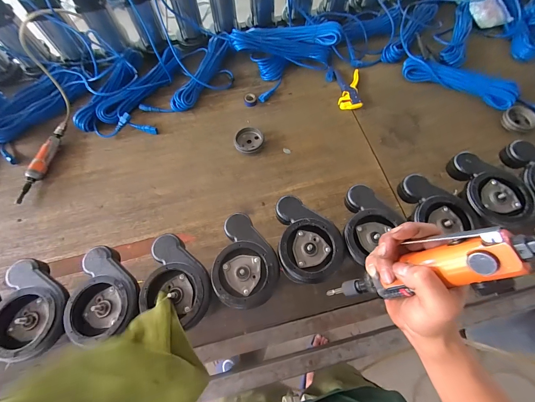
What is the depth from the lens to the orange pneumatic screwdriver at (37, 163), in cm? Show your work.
Opposite edges: (66, 125), (15, 203)
Physical span parallel to the image plane ≈ 27.9 cm
Apparent span = √((66 − 15)² + (203 − 125)²) = 93 px
Focal length ≈ 250 px
Distance from the camera = focal length × physical span / apparent span = 250 × 27.9 / 93 = 75.0 cm
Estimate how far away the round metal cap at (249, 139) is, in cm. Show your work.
Opposite edges: (234, 140), (264, 140)
Physical span parallel to the image plane ≈ 9.2 cm
Apparent span = 264 − 234 = 30 px
Distance from the camera = focal length × physical span / apparent span = 250 × 9.2 / 30 = 76.7 cm
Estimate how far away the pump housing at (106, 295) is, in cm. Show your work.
Opposite edges: (101, 245), (101, 340)
Physical span parallel to the image plane ≈ 16.9 cm
Apparent span = 340 − 245 = 95 px
Distance from the camera = focal length × physical span / apparent span = 250 × 16.9 / 95 = 44.5 cm
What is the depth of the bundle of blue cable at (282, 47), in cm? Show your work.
Opposite edges: (230, 44), (342, 35)
Physical span parallel to the image plane ≈ 38.2 cm
Apparent span = √((342 − 230)² + (44 − 35)²) = 112 px
Distance from the camera = focal length × physical span / apparent span = 250 × 38.2 / 112 = 85.3 cm
